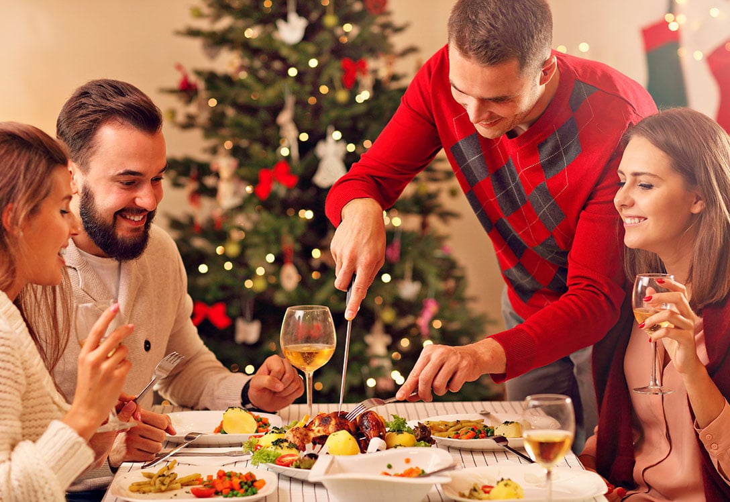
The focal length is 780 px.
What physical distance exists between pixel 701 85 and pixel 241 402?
2900mm

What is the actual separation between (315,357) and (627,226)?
82cm

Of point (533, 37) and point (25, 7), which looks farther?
point (25, 7)

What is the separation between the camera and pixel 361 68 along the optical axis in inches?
150

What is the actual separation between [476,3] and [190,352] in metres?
1.29

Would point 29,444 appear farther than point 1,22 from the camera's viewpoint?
No

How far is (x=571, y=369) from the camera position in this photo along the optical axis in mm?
2580

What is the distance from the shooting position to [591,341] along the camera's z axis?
6.37 feet

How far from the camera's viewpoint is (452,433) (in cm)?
172

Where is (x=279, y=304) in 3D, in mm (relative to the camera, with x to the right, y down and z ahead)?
(-422, 263, 3854)

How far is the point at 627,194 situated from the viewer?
6.22 ft

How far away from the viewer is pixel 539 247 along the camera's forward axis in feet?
7.27

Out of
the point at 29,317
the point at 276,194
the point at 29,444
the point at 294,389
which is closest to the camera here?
the point at 29,444

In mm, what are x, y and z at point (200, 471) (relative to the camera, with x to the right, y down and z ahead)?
(-315, 422, 1497)

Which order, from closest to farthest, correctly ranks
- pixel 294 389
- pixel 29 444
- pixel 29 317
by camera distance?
pixel 29 444 < pixel 29 317 < pixel 294 389

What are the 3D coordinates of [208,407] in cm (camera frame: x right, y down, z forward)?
(-44, 43, 217)

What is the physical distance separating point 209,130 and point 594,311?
255 centimetres

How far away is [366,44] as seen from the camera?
391 centimetres

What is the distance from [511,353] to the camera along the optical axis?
5.88 ft

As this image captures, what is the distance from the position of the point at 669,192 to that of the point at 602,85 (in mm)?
376

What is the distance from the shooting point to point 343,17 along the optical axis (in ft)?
12.7

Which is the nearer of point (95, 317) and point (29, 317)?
point (95, 317)

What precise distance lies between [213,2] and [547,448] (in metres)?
3.32
